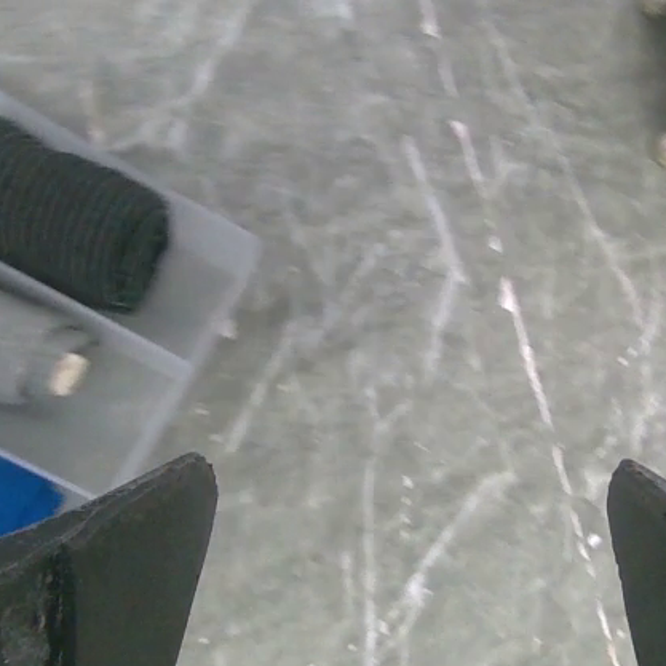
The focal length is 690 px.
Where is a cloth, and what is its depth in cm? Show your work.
Pixel: (45, 208)
Opposite edges: (11, 265), (67, 154)
Size in pixels = sqrt((67 - 11)**2 + (265 - 154)**2) = 124 px
Real size ~ 5.7 cm
Distance from the camera = focal length * real size / size in pixels = 690 * 5.7 / 124 = 31.7 cm
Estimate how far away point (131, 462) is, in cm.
35.6
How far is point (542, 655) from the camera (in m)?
0.413
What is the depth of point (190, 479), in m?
0.134
